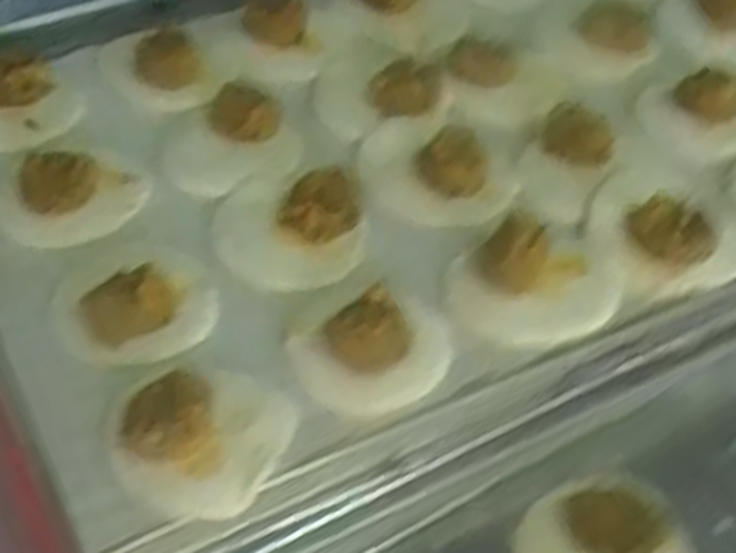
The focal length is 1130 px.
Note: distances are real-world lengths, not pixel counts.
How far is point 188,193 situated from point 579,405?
257mm

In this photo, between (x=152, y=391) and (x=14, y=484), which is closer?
(x=152, y=391)

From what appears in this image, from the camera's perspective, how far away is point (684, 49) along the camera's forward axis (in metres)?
0.754

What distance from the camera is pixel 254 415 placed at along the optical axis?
55.0cm

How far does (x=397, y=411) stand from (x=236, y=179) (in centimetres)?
18.7

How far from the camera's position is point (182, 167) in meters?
0.685

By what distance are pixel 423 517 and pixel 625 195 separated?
9.07 inches

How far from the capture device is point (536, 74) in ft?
2.402

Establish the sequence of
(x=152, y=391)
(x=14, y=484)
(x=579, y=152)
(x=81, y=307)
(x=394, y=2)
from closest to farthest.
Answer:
(x=152, y=391) < (x=81, y=307) < (x=579, y=152) < (x=394, y=2) < (x=14, y=484)

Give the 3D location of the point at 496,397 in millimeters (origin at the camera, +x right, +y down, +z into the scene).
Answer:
(66, 62, 581)

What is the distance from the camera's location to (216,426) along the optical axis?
1.771ft

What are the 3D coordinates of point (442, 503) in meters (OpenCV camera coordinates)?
(0.038, 0.113, 0.570)

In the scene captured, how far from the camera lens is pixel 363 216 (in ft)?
2.110

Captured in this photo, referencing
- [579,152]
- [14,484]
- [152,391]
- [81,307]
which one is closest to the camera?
[152,391]

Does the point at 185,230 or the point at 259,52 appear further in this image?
the point at 259,52

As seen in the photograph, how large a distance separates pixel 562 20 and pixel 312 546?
408 millimetres

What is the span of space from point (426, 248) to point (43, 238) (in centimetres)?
22.1

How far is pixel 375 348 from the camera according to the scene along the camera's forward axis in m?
0.567

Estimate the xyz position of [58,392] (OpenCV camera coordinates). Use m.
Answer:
(-0.160, 0.060, 0.591)

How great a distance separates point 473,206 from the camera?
65.8 cm

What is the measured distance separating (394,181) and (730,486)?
25.1cm

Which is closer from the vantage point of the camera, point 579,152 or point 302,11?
point 579,152

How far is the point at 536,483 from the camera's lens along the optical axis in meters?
0.592
